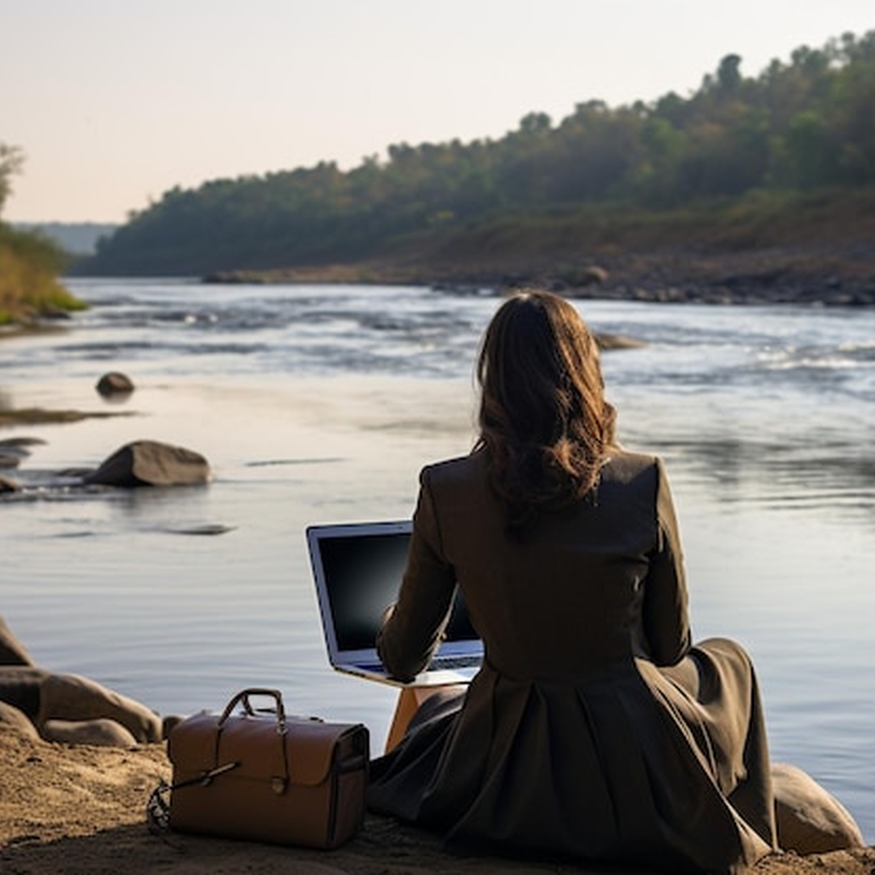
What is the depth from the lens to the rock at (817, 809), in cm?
541.0
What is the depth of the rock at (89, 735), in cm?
645.3
